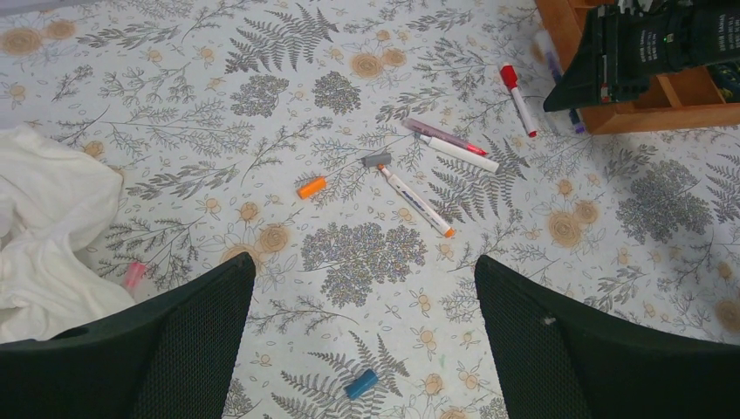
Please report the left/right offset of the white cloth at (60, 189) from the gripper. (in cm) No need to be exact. From here, 30 centimetres to the left.
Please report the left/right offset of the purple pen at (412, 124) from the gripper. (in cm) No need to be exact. From here, 5 centimetres to the right.
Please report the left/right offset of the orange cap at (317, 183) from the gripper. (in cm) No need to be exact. From here, 6 centimetres to the left.
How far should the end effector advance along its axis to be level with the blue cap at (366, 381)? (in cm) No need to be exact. The blue cap at (366, 381) is 2 centimetres ahead.
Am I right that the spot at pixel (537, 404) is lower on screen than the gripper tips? Yes.
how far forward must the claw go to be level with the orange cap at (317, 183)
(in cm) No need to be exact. About 20 centimetres.
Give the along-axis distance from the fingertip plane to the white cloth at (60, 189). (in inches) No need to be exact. Approximately 6 inches.
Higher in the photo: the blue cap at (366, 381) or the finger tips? In the photo, the finger tips appear higher than the blue cap at (366, 381).
